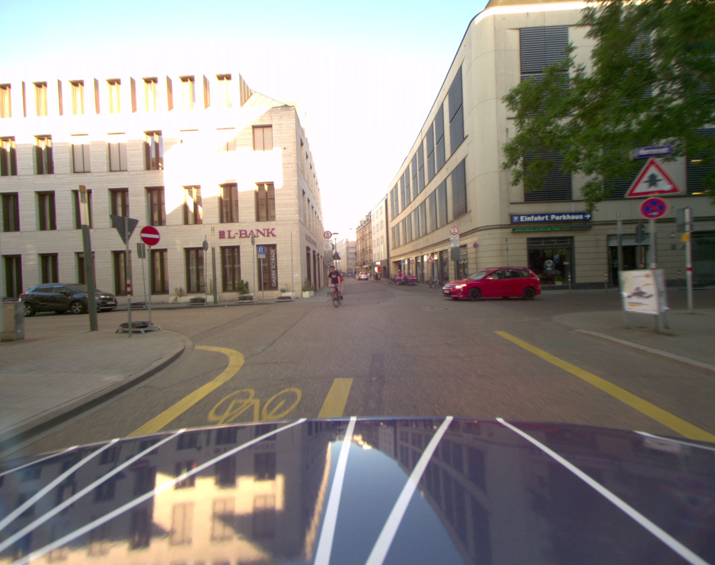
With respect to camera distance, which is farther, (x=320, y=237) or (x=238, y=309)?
(x=320, y=237)

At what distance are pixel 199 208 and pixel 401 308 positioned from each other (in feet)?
57.5

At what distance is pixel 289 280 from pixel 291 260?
128 cm

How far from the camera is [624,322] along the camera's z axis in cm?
655

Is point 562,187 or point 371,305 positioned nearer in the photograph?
point 371,305

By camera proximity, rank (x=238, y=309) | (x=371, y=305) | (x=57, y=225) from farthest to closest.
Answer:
(x=57, y=225) → (x=238, y=309) → (x=371, y=305)

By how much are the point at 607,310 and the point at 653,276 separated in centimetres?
1459

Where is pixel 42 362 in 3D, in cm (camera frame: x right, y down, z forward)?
(-635, 160, 569)

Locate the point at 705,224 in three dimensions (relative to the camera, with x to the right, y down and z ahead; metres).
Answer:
(21.69, -3.62, 17.98)

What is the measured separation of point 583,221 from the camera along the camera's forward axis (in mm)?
17858

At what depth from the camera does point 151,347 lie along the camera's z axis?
269 inches

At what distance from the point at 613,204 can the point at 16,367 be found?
26.5 meters

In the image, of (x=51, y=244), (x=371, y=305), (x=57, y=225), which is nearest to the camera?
(x=371, y=305)

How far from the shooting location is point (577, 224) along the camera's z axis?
58.1 ft

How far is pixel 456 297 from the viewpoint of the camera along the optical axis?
13.9 metres

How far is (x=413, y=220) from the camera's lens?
3895 cm

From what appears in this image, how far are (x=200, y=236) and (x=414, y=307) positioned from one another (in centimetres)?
1494

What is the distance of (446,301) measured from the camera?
39.4ft

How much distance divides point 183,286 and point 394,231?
128ft

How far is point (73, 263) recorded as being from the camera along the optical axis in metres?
18.3

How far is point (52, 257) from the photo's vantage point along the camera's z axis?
60.6 ft

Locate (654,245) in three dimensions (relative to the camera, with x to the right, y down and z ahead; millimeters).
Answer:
(18740, -2377, 18220)

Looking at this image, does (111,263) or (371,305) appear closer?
(371,305)
